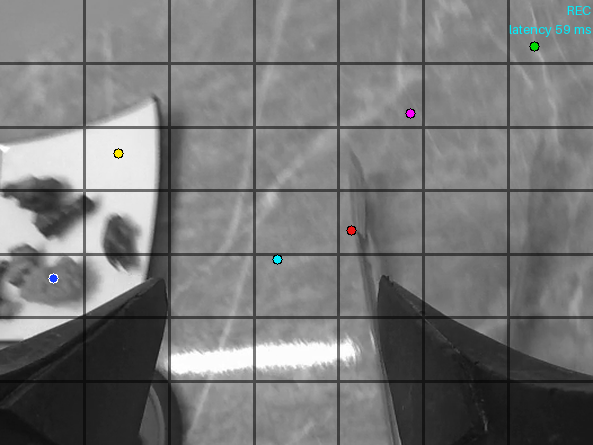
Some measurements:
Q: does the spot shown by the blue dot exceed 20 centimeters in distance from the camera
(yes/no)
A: Yes
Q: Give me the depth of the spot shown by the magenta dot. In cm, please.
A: 33 centimeters
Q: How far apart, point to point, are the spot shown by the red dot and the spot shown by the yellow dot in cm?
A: 23 centimeters
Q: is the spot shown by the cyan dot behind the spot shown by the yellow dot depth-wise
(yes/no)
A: No
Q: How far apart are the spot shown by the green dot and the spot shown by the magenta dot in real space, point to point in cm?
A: 9 centimeters
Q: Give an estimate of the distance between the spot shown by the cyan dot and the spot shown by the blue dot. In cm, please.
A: 19 centimeters
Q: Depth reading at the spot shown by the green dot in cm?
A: 32 centimeters
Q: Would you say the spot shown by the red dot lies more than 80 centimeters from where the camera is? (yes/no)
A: No
